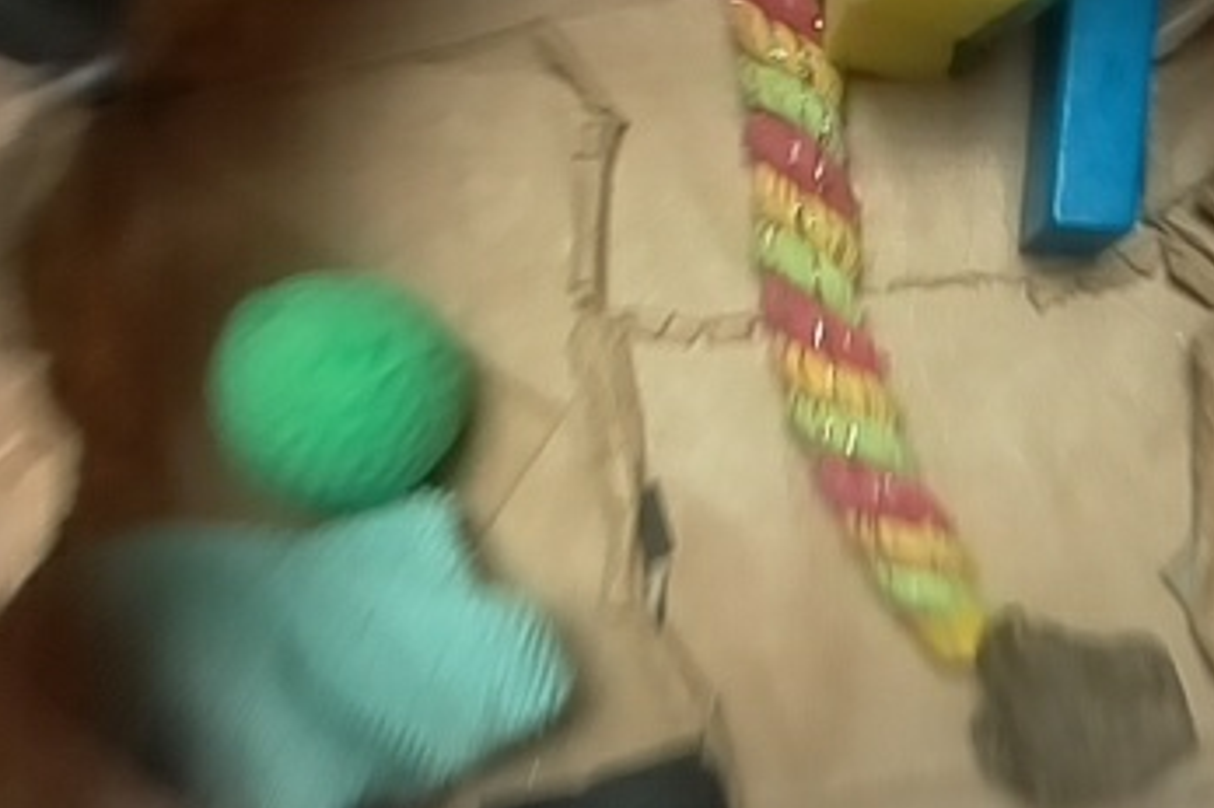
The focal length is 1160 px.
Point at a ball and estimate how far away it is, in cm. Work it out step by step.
Location: (341, 383)
Endpoints: (208, 395), (474, 395)
Span in the image = 474 - 208 = 266 px
Actual span ≈ 4.4 cm
Distance from the camera = focal length · actual span / span in the image = 1160 · 4.4 / 266 = 19.2 cm
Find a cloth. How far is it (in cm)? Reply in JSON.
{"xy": [351, 666], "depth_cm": 19.3}
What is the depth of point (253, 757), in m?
0.19
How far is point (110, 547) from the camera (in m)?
0.20
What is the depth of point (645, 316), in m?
0.22
